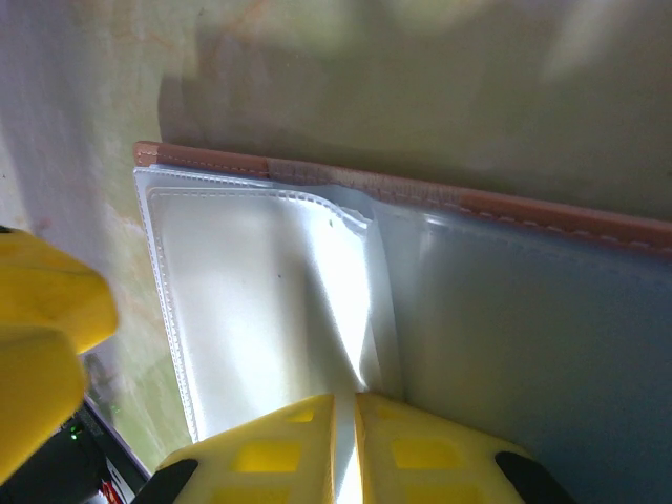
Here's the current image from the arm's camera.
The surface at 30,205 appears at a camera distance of 0.257 m.
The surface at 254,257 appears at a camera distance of 0.095 m.
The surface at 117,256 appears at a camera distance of 0.180 m.
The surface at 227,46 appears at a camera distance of 0.089 m.
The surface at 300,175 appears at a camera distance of 0.083 m.
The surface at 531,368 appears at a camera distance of 0.061 m.
